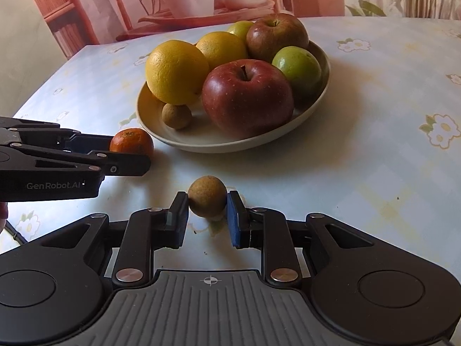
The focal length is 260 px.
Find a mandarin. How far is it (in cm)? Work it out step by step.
Pixel: (131, 139)
Opposite edges: (112, 137), (153, 145)
Size in the image = sqrt((153 - 112)**2 + (145 - 137)**2) = 42 px
Actual size ~ 3.7 cm
Distance from the camera = focal length * actual size / size in the image = 260 * 3.7 / 42 = 22.9 cm
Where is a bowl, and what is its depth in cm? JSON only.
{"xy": [219, 145], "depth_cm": 18.4}
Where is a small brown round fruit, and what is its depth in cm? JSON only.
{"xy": [207, 196], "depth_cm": 13.5}
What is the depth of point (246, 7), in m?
0.495
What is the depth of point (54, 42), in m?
0.876
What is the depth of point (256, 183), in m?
0.187
